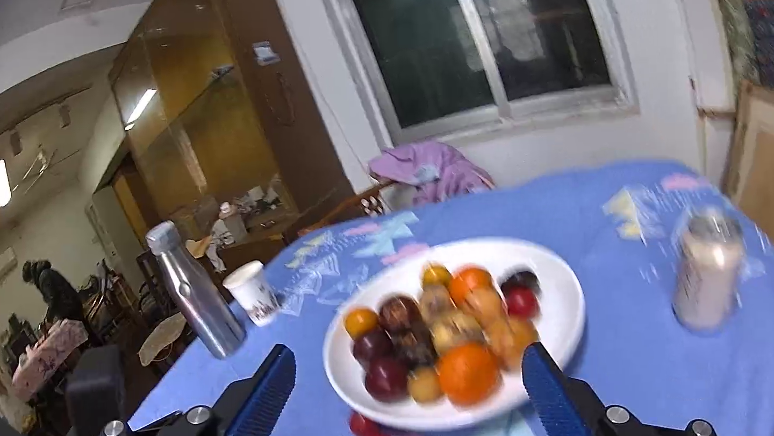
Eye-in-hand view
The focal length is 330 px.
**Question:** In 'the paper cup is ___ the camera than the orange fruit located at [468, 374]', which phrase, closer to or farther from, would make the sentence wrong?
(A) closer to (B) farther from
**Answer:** A

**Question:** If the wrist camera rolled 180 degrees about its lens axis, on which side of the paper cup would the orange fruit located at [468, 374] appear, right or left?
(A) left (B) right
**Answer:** A

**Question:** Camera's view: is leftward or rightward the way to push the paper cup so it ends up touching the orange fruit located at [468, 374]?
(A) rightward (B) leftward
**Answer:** A

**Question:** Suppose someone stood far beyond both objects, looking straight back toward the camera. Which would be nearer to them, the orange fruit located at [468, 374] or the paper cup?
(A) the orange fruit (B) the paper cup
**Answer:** B

